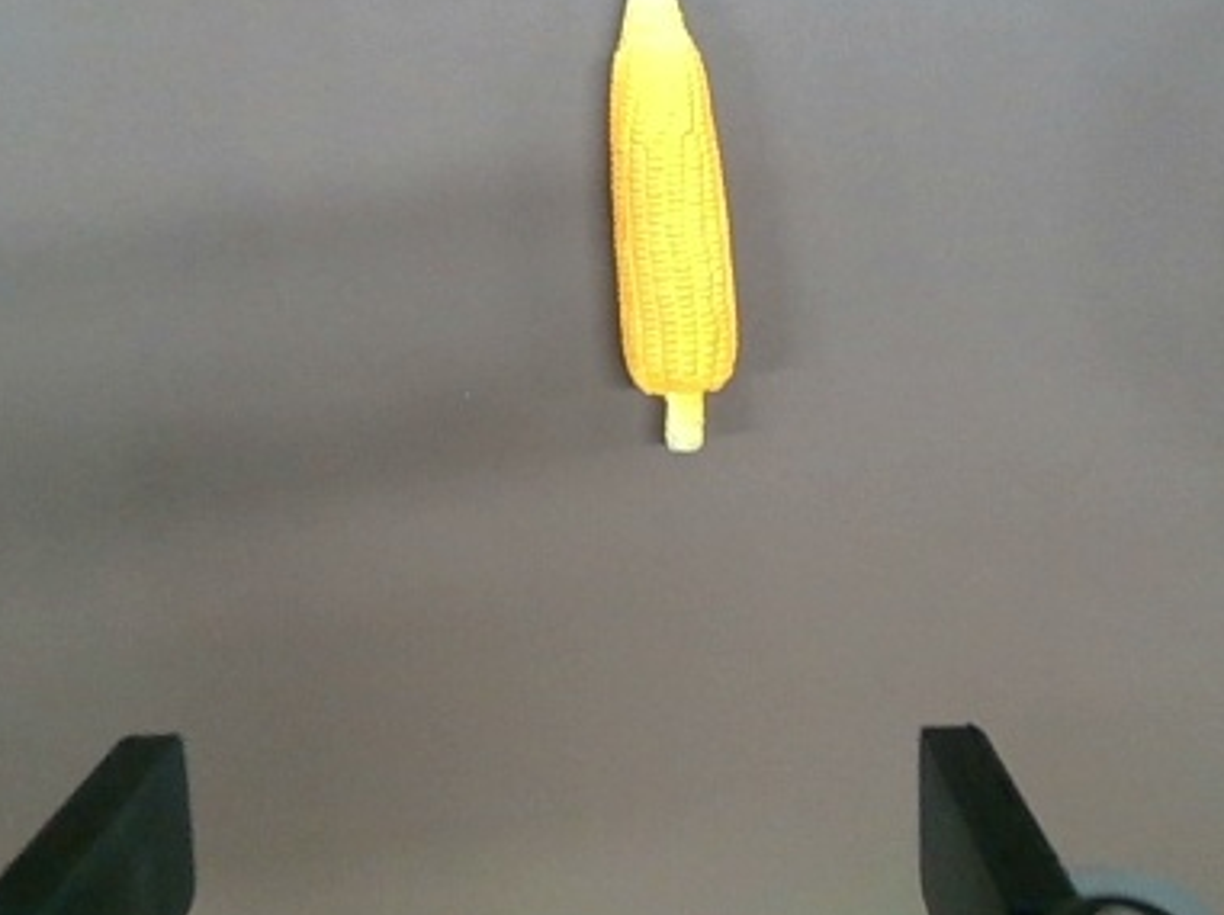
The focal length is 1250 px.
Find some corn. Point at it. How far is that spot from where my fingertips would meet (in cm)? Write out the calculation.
Where the fingertips would meet: at (559, 746), depth ≈ 16.4 cm
Corn: at (673, 239), depth ≈ 51.5 cm
Ahead = object depth − fingertip depth = 51.5 − 16.4 = 35.1 cm
Right of the fingertips ≈ 2.4 cm
Down from the fingertips ≈ -8.2 cm
Straight-line distance = √(ahead² + right² + down²) = √(35.1² + 2.4² + (-8.2)²) = 36.1 cm
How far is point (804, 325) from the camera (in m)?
0.569
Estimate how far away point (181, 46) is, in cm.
53.8
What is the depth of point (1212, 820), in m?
0.631
